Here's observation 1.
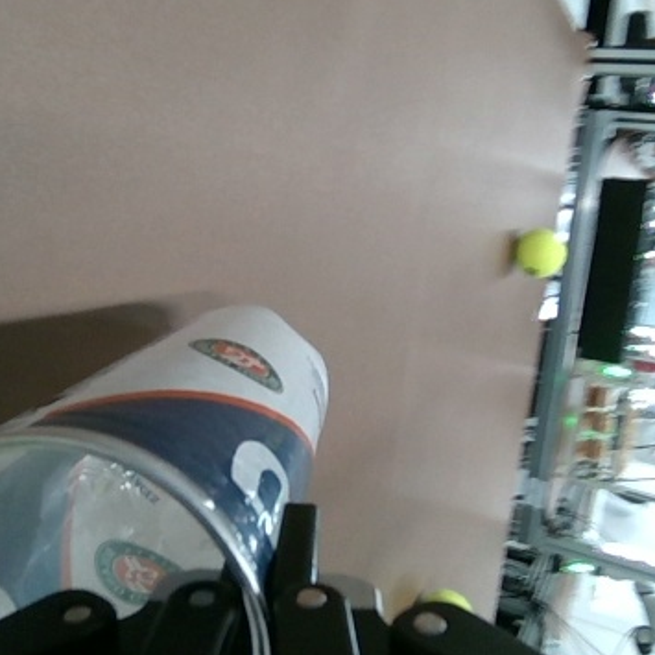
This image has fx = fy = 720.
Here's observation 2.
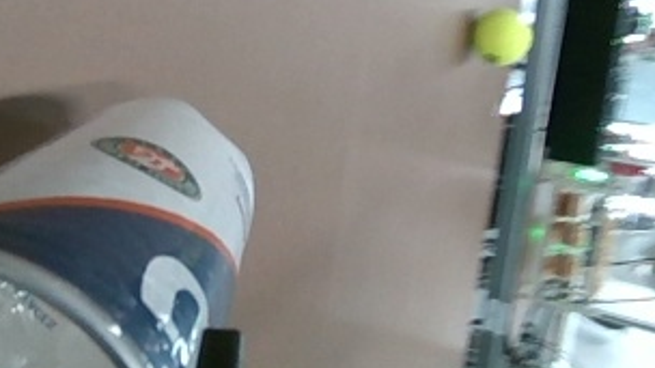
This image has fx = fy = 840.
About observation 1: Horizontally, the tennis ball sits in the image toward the right.
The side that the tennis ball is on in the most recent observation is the right.
